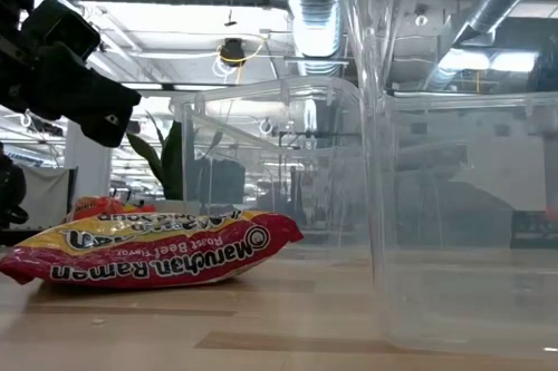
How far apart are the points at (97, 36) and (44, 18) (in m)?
0.049
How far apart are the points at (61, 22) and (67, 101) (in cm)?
9.1
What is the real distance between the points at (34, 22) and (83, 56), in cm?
4.9
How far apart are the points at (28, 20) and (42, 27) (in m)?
0.020
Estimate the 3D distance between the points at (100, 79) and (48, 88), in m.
0.043
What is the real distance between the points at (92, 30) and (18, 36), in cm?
6.7
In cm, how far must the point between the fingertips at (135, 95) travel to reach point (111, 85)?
2.2
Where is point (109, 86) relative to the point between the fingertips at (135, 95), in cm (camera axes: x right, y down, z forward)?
-2.0, -0.7, -0.7
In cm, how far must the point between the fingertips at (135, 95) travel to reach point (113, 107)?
2.6
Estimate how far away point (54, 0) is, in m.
0.361
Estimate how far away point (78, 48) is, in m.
0.385
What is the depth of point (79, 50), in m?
0.387
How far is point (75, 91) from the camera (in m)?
0.333
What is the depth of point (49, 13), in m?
0.354
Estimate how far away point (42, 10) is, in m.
0.356
